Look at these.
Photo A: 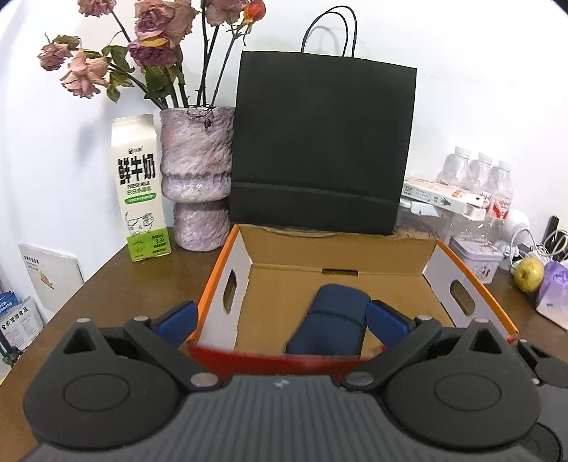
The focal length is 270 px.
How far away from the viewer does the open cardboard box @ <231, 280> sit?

Approximately 31.2 cm

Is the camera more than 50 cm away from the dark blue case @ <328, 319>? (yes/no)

No

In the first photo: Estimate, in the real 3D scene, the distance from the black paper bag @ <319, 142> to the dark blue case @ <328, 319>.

Approximately 23.8 cm

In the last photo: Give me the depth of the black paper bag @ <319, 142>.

Approximately 35.6 cm

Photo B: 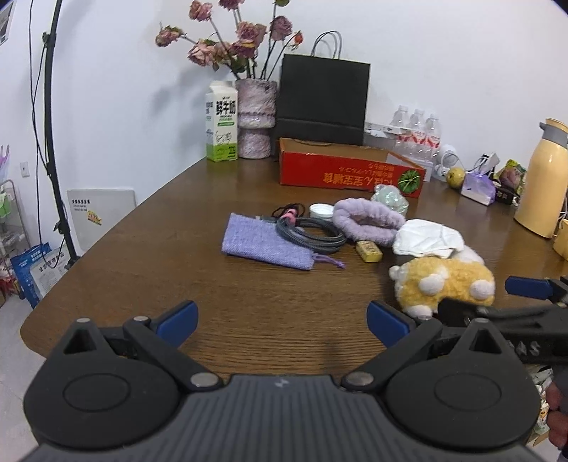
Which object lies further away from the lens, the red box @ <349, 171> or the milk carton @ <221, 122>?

The milk carton

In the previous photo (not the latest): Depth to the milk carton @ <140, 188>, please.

Approximately 36.3 cm

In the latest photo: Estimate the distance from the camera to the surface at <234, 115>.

Approximately 69.1 cm

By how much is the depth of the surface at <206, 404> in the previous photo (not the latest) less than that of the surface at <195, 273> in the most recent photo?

22.0 cm

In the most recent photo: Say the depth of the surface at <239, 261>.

Approximately 29.4 cm

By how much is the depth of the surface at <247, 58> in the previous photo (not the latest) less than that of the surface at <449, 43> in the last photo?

30.8 cm

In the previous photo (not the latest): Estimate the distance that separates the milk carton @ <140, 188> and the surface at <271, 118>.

Approximately 22.4 cm

